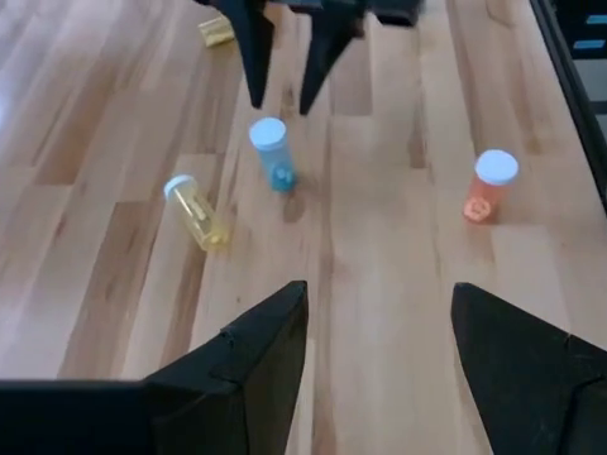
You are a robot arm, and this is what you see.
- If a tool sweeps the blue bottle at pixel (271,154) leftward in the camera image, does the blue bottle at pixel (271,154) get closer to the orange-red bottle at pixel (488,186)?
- No
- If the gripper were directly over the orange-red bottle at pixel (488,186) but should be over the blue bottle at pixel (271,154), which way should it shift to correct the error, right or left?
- Left
